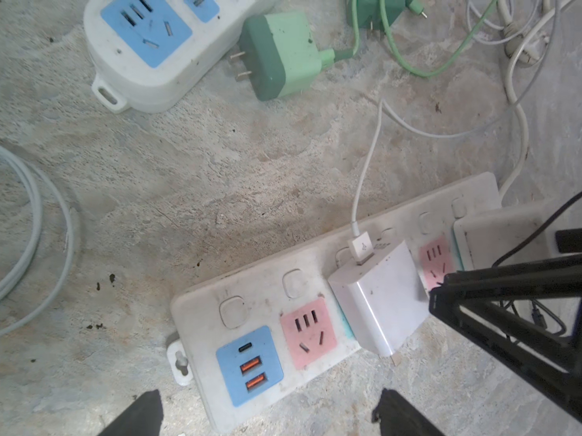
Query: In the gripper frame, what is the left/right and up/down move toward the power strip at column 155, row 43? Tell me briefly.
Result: Move 6.3 centimetres left and 11.6 centimetres up.
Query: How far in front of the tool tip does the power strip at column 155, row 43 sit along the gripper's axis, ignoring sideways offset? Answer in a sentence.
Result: The gripper's remaining advance to be level with the power strip at column 155, row 43 is 11.1 centimetres.
